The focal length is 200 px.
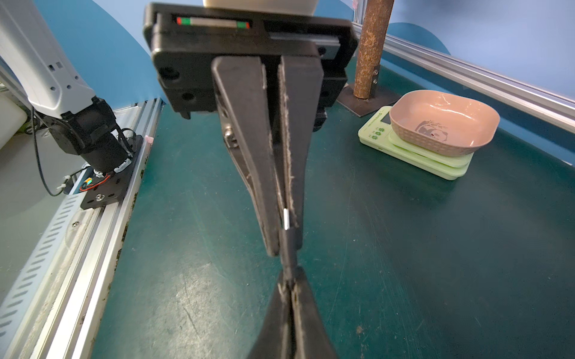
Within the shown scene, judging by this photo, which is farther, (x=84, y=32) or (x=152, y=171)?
(x=84, y=32)

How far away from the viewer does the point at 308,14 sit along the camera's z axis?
9.9 centimetres

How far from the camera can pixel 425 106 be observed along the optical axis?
397 mm

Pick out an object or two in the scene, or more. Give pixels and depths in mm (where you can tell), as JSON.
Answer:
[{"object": "pink panda dish", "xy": [441, 124], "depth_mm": 380}, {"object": "electronic scale", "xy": [414, 155], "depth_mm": 350}, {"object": "black cable plug", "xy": [287, 229]}]

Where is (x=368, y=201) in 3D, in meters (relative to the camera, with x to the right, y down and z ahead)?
(0.132, 0.049, 0.327)

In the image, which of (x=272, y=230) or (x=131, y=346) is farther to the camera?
(x=131, y=346)

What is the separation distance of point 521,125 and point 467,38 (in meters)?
0.204

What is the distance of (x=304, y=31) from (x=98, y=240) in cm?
42.6

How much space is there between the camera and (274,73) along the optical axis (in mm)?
100

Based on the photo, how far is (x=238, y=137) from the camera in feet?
0.302

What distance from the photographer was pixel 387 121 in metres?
0.436

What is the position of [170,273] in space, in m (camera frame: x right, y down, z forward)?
(-0.162, 0.136, 0.279)

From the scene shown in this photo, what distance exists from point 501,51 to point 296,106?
54.4 centimetres

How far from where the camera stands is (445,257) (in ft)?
0.847

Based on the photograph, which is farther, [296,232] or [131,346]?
[131,346]

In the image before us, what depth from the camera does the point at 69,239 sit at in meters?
0.330

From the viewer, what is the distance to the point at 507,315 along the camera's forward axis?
21.4 cm

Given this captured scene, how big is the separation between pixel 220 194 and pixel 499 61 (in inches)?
23.40
